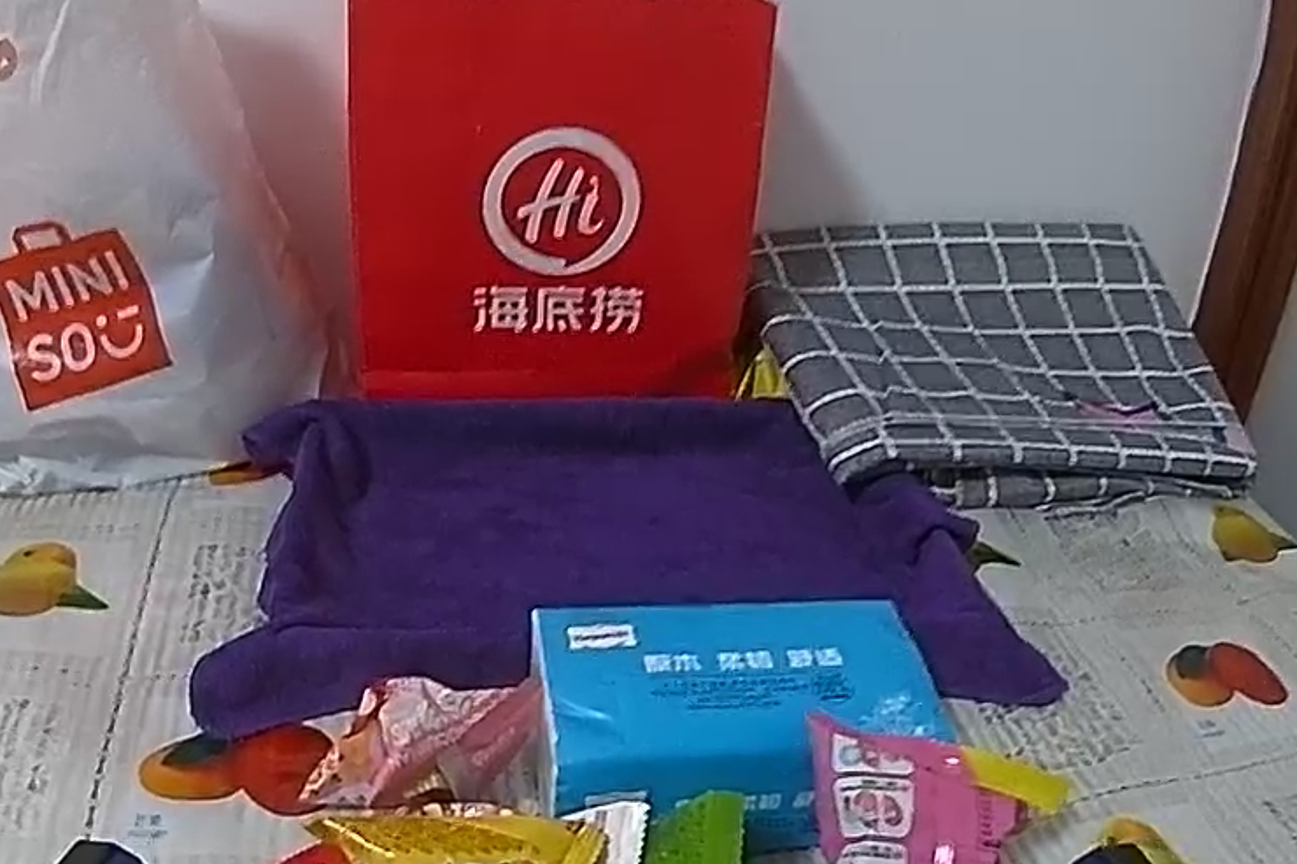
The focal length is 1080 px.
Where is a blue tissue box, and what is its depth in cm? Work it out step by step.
Location: (735, 731)
Opposite edges: (549, 733), (952, 722)
Size in the image = √((952 - 549)² + (733 - 722)²) = 403 px
True size ≈ 15.4 cm
Distance from the camera = focal length · true size / size in the image = 1080 · 15.4 / 403 = 41.3 cm
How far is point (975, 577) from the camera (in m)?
0.517
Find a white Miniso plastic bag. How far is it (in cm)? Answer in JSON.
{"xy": [51, 223], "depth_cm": 48.0}
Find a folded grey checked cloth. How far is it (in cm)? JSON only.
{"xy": [998, 354], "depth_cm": 68.4}
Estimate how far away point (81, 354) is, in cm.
52.8
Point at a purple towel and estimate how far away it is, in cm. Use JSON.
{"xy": [559, 503], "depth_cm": 59.5}
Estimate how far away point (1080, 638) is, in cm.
53.5
